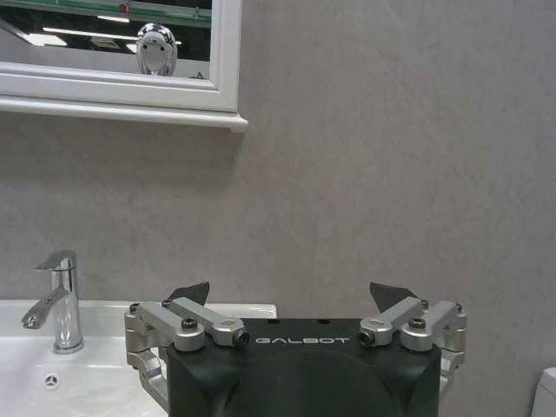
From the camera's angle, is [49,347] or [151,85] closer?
[151,85]

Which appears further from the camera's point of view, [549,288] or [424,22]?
[549,288]

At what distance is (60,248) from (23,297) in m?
0.124

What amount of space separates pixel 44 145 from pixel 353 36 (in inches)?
24.29

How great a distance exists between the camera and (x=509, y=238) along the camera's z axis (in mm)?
735

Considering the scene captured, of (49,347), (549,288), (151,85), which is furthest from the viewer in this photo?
(549,288)

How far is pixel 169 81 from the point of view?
0.540 meters

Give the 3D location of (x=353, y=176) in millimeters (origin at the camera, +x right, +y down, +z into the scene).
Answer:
(161, -67, 687)

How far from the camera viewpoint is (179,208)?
670 millimetres

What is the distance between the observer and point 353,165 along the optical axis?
0.683 metres

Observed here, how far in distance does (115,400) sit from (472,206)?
78.0 cm

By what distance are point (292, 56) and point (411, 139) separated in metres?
0.287

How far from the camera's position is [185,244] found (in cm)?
68.3

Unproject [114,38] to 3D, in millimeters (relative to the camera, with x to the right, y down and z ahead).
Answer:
(-267, -288, 566)

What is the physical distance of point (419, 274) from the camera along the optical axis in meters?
0.735

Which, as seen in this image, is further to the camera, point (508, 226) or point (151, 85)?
point (508, 226)

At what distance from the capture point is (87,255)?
0.671 meters

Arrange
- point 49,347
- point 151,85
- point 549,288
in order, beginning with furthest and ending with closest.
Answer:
point 549,288 > point 49,347 > point 151,85

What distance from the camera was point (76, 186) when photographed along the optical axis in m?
0.648

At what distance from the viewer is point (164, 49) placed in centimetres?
57.0

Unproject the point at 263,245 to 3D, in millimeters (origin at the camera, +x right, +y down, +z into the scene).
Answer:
(-20, 72, 697)

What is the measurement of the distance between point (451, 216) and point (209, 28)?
598 mm

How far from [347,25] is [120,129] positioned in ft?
1.544
